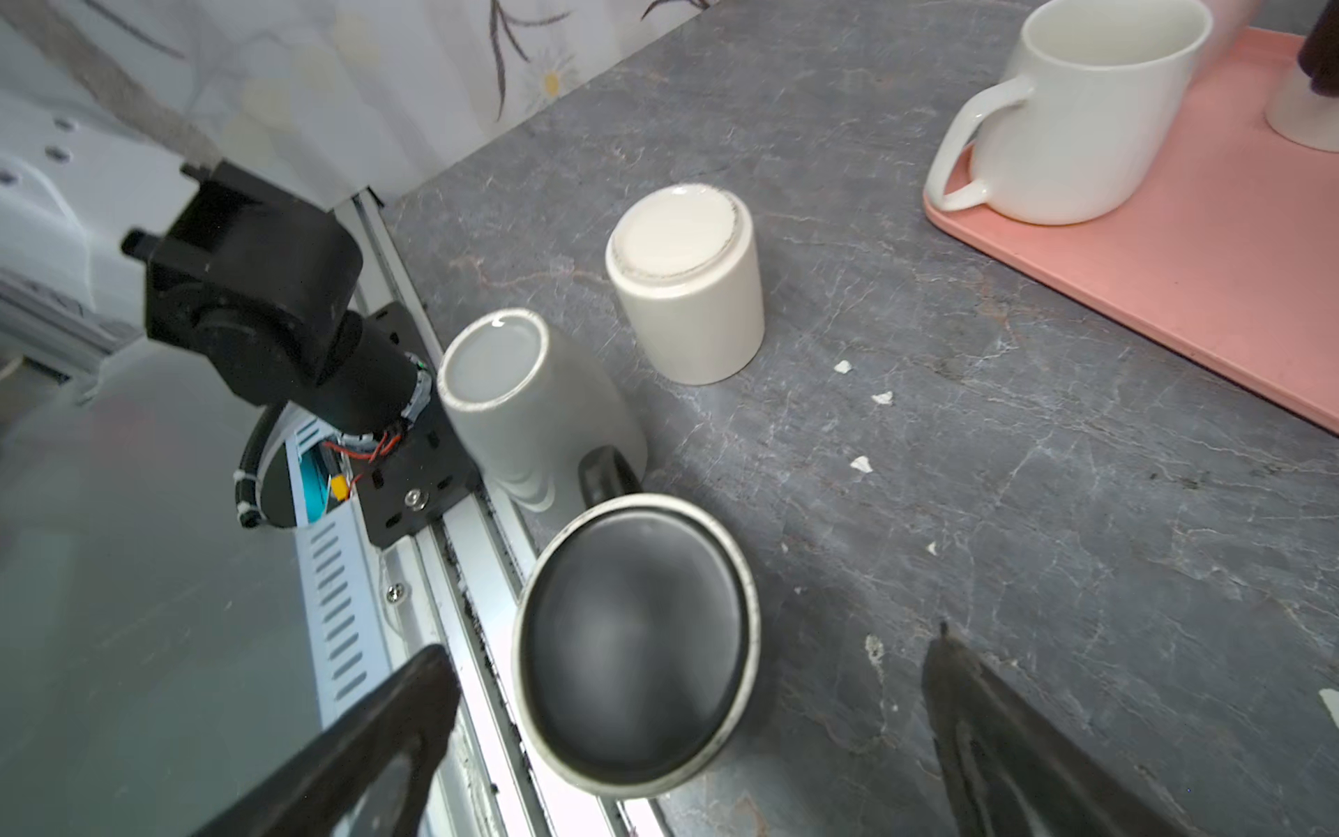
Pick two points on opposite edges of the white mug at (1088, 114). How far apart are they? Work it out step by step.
Actual span ~ 9.0 cm
Endpoints: (1005, 72), (1157, 149)
Apparent span = sqrt((1157 - 1005)**2 + (149 - 72)**2) = 170 px
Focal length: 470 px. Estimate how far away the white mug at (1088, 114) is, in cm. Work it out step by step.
Depth = focal length * actual span / apparent span = 470 * 9.0 / 170 = 24.9 cm
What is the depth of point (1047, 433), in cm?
24.0
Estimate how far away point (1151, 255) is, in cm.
27.4
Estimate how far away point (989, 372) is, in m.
0.263
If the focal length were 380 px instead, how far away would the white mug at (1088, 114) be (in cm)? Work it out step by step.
Depth = focal length * actual span / apparent span = 380 * 9.0 / 170 = 20.1 cm
